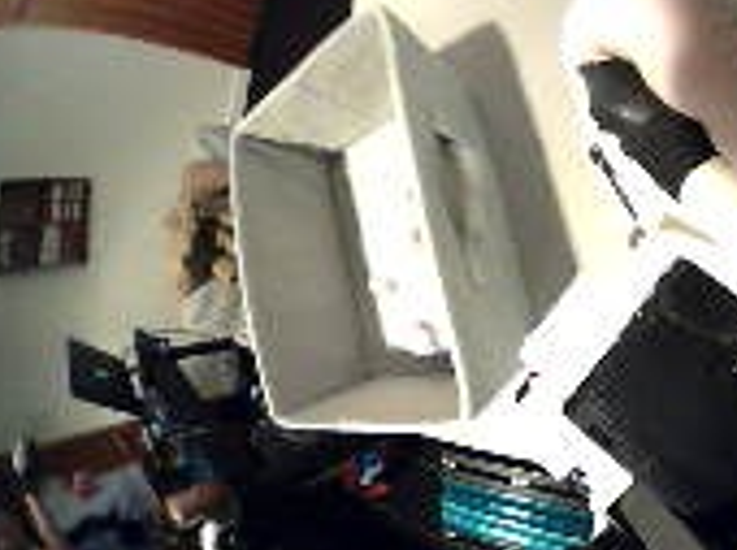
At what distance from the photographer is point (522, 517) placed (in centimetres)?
33.5

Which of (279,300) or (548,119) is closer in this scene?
(548,119)

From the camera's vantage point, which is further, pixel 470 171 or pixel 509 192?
pixel 509 192

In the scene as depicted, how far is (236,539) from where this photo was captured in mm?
639

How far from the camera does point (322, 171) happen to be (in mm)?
471

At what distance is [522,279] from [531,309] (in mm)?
32

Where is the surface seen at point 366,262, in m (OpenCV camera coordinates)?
(-0.004, -0.017, 0.438)

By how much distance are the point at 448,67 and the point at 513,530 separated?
591 mm

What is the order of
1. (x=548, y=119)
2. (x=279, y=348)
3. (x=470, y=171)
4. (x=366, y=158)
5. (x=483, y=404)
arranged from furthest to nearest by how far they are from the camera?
(x=366, y=158) → (x=279, y=348) → (x=548, y=119) → (x=470, y=171) → (x=483, y=404)

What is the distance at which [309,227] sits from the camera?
431mm

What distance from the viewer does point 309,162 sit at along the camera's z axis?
454 mm

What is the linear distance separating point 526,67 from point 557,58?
3.5 cm

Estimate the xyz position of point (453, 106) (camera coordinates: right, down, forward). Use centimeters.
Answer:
(7.3, -16.1, 28.5)

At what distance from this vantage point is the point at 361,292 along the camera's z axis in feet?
1.459

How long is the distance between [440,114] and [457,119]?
0.121 ft

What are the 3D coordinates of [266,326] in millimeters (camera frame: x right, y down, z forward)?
(-110, 54, 351)

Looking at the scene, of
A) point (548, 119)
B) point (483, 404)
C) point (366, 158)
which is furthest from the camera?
point (366, 158)

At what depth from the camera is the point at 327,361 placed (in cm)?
39.1

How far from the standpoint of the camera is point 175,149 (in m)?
2.203

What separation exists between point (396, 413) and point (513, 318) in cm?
13.0

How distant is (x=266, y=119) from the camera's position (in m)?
0.358

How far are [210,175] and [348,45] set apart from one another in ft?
2.750

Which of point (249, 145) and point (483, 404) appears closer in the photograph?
point (483, 404)
